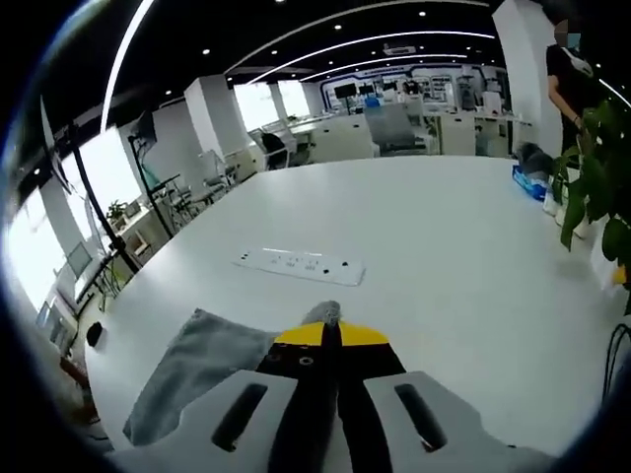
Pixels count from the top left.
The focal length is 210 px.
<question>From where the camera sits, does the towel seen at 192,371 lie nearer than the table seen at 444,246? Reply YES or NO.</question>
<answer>YES</answer>
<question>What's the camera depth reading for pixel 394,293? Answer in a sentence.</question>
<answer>It's about 0.9 feet away.</answer>
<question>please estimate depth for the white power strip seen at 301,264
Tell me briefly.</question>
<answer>Maybe 1.2 feet.</answer>
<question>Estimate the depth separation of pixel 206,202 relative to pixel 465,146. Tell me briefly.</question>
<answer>Around 3.1 feet, I think.</answer>
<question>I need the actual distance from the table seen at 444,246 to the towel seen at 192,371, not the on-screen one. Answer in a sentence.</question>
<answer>They're about 1.5 feet apart.</answer>
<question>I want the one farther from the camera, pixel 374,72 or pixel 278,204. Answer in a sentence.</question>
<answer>Pixel 374,72, it's more distant.</answer>
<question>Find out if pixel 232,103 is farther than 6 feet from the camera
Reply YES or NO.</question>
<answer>YES</answer>
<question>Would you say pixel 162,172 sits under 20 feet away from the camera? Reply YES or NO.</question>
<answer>YES</answer>
